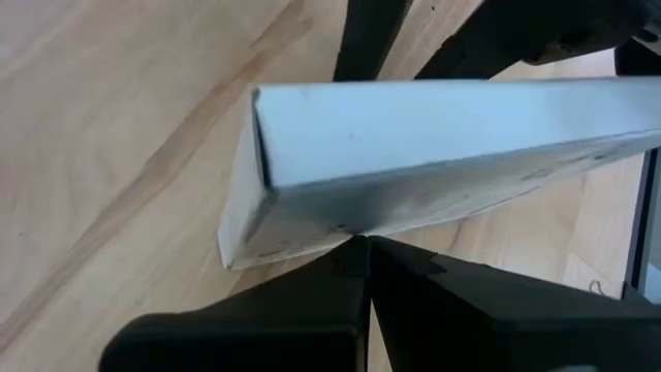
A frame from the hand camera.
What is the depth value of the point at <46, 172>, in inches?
3.9
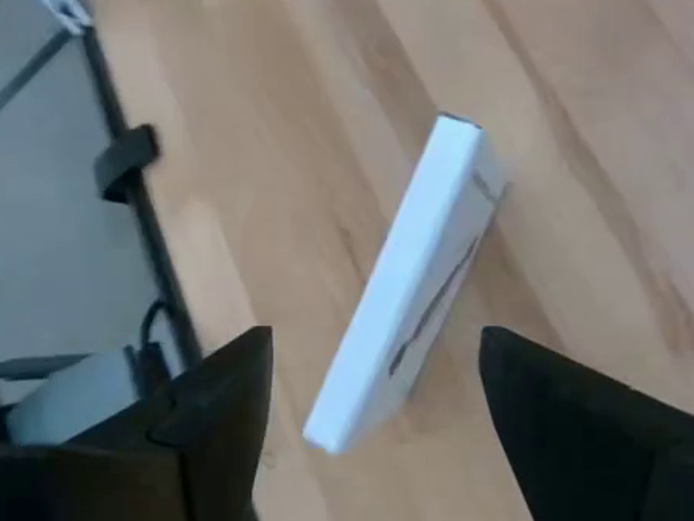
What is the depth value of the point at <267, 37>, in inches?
11.4
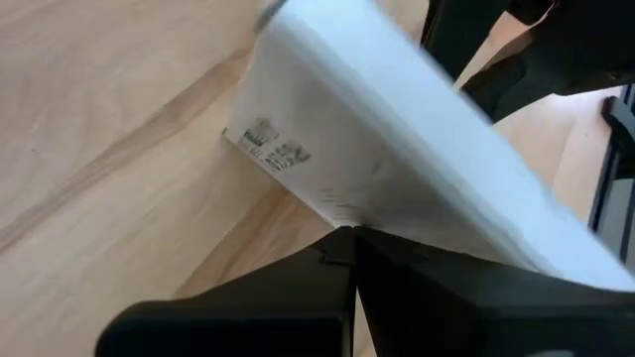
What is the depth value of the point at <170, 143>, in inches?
4.4
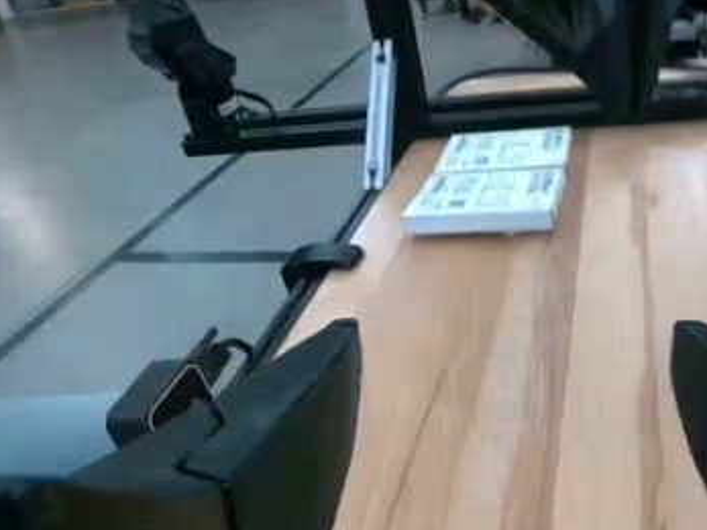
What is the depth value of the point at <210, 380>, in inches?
15.1
